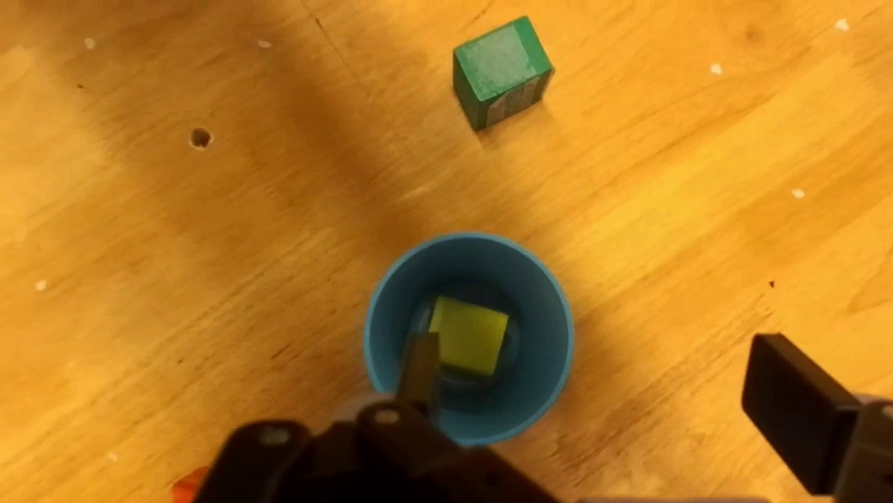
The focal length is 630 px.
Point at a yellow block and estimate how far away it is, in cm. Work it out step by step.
Location: (471, 336)
Edge pixels: (455, 373), (473, 305)
Span in the image = sqrt((473 - 455)**2 + (373 - 305)**2) = 70 px
Real span ~ 3.2 cm
Distance from the camera = focal length * real span / span in the image = 630 * 3.2 / 70 = 28.8 cm
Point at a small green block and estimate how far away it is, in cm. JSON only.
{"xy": [502, 72], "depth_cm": 28.3}
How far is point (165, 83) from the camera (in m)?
0.319
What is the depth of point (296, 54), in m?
0.323
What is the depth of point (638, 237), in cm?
32.5
